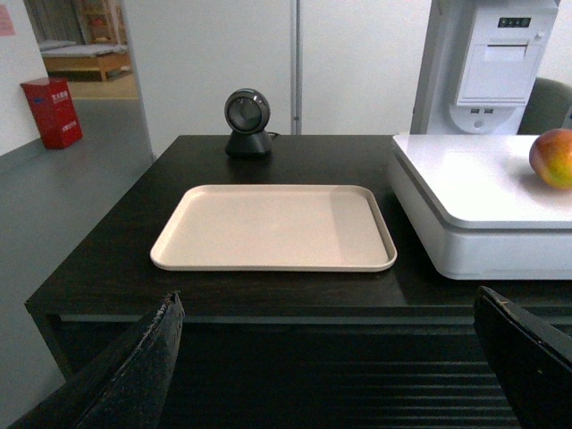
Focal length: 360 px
Prompt: What's the depth of the spot at pixel (428,269) in this frame?
Response: 425 mm

Prompt: For this image, determine the depth of the spot at pixel (123,199).
Response: 590 mm

Prompt: In this picture, how far from the camera is the spot at pixel (352,353)?
Response: 398 mm

Prompt: Tell me the depth offset from the spot at pixel (247,312) to the spot at pixel (253,171).
Response: 309 mm

Prompt: what depth is the spot at pixel (105,219) at
Response: 534 mm

